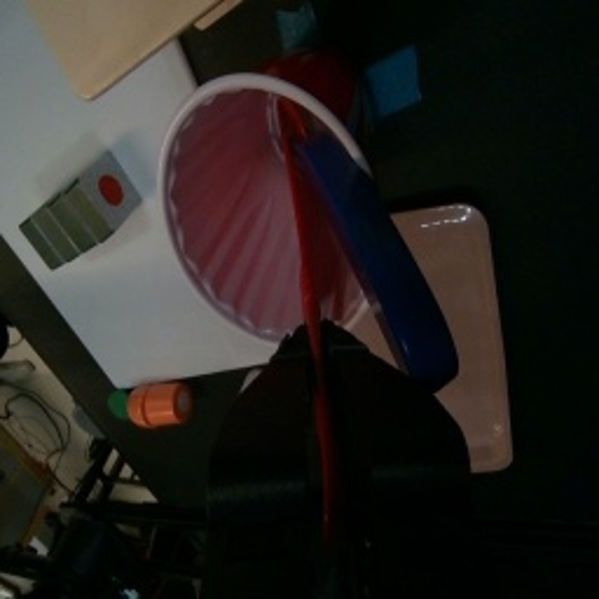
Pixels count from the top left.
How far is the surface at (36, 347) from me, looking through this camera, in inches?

The surface at (36, 347) sits 19.2 inches from the camera.

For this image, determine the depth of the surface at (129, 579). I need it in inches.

The distance from the camera to the surface at (129, 579) is 28.7 inches.

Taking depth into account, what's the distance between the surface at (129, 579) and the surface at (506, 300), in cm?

A straight line from the surface at (129, 579) to the surface at (506, 300) would be 79.7 centimeters long.

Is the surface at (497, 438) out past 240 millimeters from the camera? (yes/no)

yes

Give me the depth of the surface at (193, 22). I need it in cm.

Along the camera's viewing axis, the surface at (193, 22) is 12.9 centimeters out.

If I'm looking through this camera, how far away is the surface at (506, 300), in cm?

The distance between the lens and the surface at (506, 300) is 27.3 centimeters.

